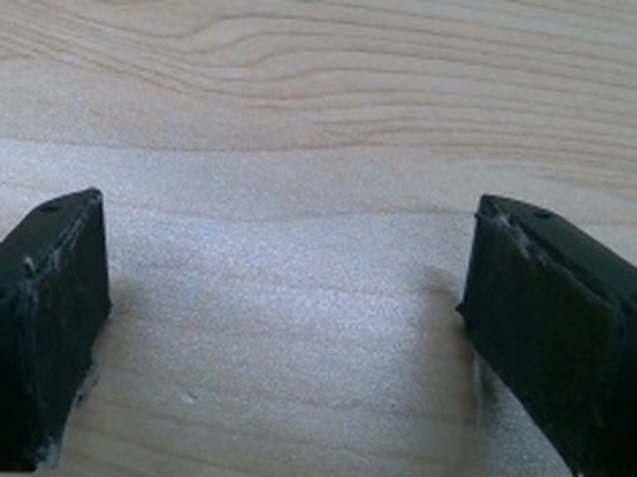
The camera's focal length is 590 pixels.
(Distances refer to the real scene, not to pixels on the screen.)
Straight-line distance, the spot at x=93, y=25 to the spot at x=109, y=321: 0.073 m.
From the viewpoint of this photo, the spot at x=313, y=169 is 0.120 m away.
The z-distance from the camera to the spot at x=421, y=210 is 0.119 m.
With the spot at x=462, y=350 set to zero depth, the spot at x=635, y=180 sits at 0.021 m.
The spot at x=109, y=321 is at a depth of 0.102 m.
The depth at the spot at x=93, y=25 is 0.131 m.
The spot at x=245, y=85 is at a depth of 0.128 m.
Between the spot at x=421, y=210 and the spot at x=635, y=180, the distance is 0.046 m.
